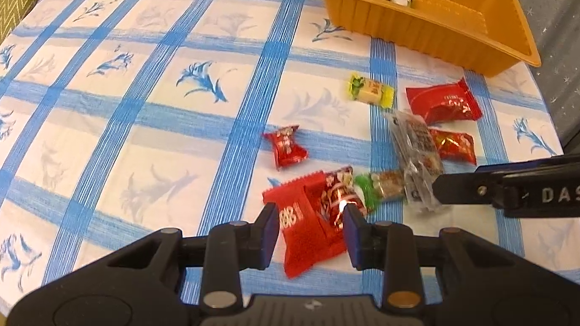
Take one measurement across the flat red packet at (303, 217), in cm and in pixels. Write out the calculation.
Physical size ≈ 5.9 cm
Endpoints: (292, 180), (317, 262)
Size in the image = sqrt((317 - 292)^2 + (262 - 180)^2) = 86 px
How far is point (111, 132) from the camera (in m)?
0.245
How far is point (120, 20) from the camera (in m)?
0.342
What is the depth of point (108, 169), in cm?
22.4
